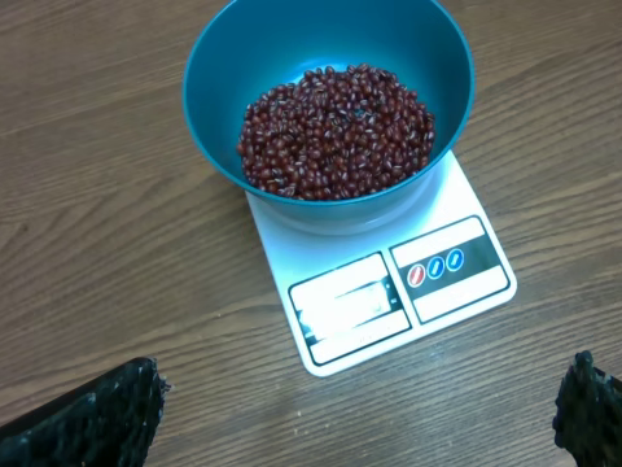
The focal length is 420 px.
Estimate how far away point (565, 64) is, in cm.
36.9
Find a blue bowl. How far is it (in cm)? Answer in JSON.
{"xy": [268, 39], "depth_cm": 29.0}
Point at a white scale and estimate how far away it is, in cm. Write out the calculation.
Location: (381, 283)
Edges: (278, 288), (486, 216)
Span in pixels = √((486 - 278)² + (288 - 216)²) = 220 px
True span ≈ 15.2 cm
Distance = focal length × true span / span in pixels = 420 × 15.2 / 220 = 29.0 cm
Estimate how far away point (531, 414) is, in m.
0.270
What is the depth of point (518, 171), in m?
0.332
